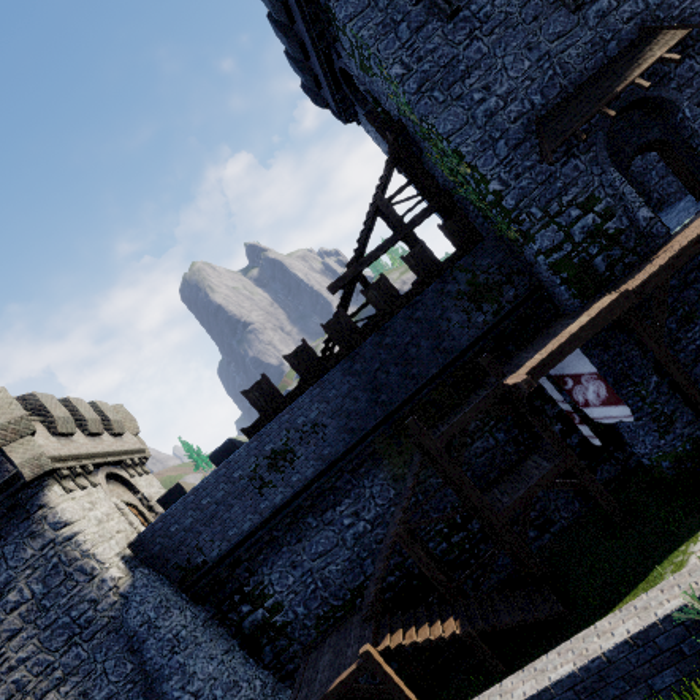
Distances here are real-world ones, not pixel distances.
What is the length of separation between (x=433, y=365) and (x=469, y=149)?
743 cm

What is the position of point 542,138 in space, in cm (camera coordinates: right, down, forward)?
(618, -667, 1580)

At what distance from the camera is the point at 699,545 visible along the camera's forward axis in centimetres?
1151

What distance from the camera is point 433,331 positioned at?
60.9 feet

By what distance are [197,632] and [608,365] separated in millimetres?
16282

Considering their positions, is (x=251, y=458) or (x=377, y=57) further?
(x=251, y=458)

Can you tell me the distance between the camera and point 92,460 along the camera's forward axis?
850 inches

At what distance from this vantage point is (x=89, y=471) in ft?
68.0

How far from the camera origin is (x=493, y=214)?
57.0 feet

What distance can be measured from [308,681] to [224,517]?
20.8 feet

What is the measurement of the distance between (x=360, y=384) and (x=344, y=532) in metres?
5.69

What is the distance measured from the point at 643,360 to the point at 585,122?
7.65m

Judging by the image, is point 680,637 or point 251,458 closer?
point 680,637

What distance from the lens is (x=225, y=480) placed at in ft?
62.2

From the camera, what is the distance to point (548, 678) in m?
5.68

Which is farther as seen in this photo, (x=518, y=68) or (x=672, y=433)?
(x=518, y=68)

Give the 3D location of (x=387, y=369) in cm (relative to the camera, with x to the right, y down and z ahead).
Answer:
(148, 79, 1866)

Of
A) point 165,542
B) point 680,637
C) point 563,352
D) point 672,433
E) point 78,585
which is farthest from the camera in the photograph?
point 165,542

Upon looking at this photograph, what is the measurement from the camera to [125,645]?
17.2 meters

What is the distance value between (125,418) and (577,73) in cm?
2561

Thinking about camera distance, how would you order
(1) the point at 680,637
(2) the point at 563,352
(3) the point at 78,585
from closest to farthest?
(1) the point at 680,637 < (2) the point at 563,352 < (3) the point at 78,585

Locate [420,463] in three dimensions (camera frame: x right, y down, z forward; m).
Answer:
(2.30, 3.61, 15.66)

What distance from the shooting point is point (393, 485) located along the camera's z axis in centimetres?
1891
